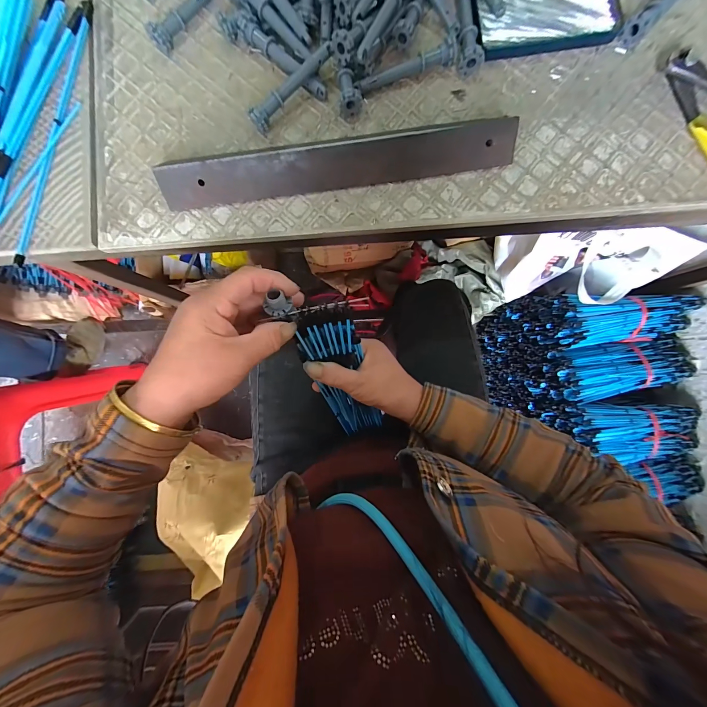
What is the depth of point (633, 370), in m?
0.626
